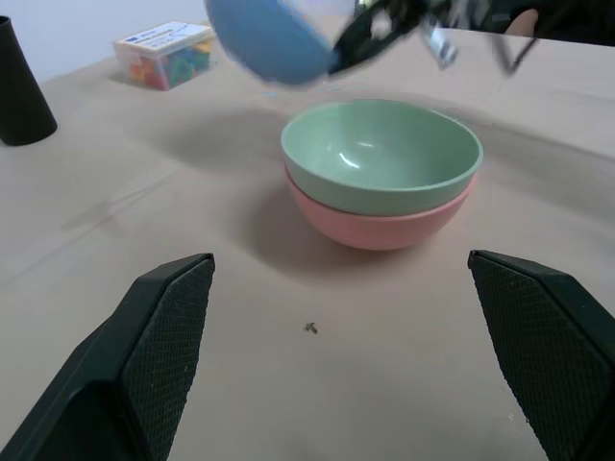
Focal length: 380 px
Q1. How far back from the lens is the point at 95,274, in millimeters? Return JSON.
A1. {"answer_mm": 295}

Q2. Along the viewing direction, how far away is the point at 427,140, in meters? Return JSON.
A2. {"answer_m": 0.313}

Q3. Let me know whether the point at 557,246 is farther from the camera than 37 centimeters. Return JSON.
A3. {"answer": false}

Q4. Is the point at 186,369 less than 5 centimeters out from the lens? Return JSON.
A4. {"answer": false}

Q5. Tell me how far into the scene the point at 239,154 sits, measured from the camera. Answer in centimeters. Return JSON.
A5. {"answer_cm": 40.0}

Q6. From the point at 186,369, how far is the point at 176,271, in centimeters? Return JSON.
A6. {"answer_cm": 2.1}

